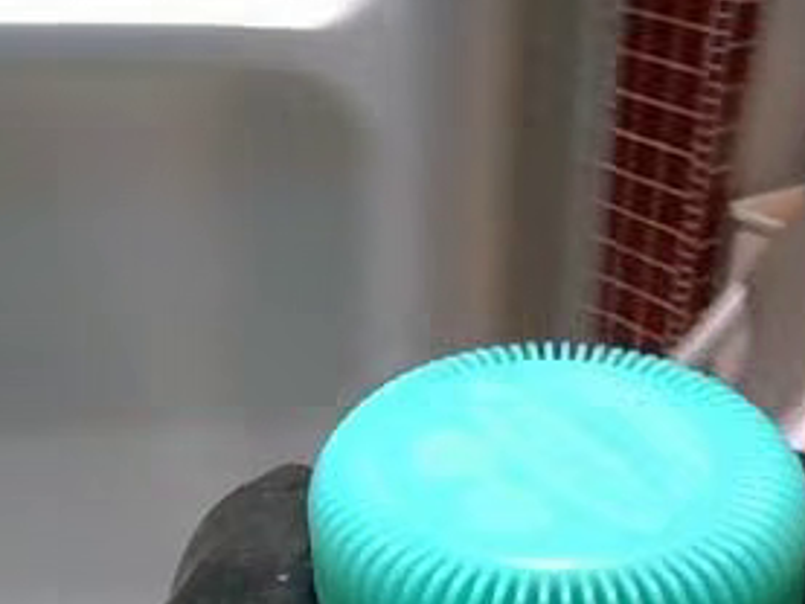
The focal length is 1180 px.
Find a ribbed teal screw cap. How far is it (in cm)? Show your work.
Location: (562, 532)
Endpoints: (318, 586), (803, 586)
Span in the image = 803 − 318 = 485 px
Real span ≈ 2.8 cm
Distance = focal length × real span ÷ span in the image = 1180 × 2.8 ÷ 485 = 6.8 cm
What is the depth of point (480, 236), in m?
0.26
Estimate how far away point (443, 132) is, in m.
0.25
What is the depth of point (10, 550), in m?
0.38
